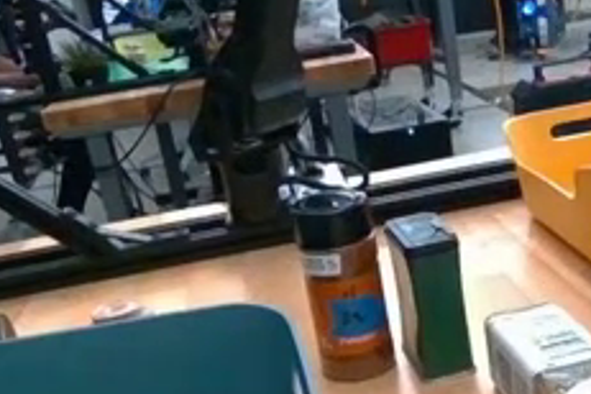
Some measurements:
width across the spice jar at (328,211):
4.1 centimetres
the spice jar at (328,211) length estimate:
11.3 centimetres
